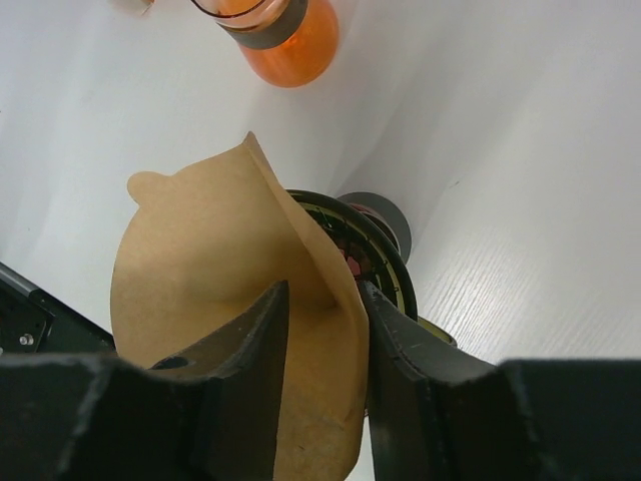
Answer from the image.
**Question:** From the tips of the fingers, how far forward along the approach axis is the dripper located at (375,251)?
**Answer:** 0.7in

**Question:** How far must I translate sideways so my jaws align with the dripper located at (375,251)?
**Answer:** 0.9in right

